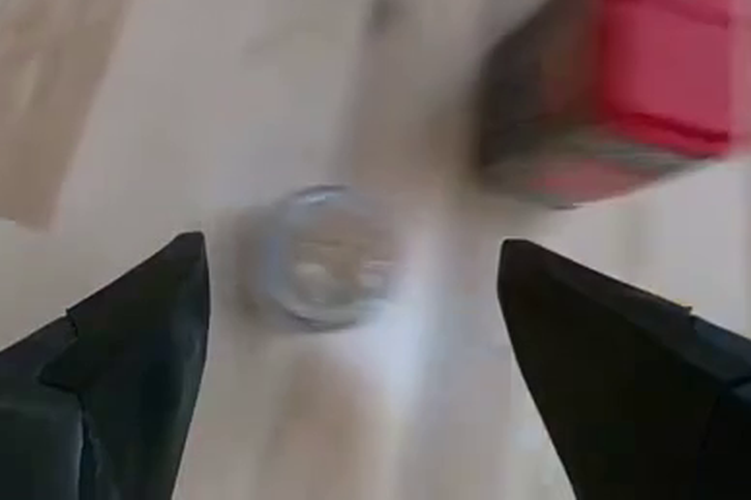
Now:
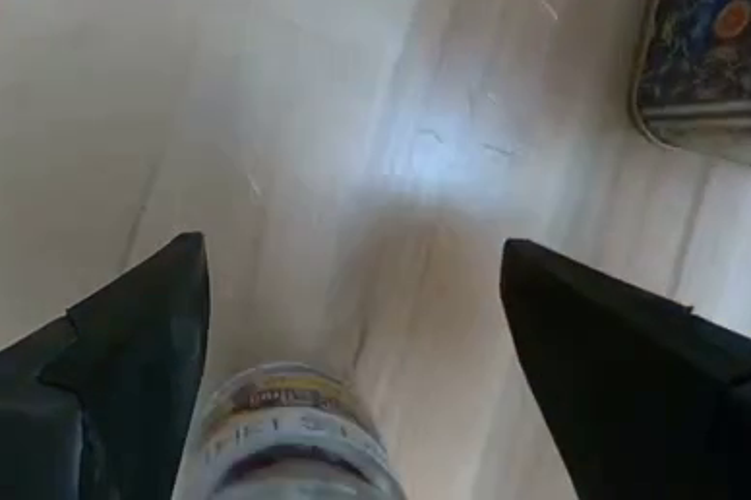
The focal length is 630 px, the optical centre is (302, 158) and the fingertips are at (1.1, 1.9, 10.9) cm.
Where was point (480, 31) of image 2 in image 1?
[379, 127]
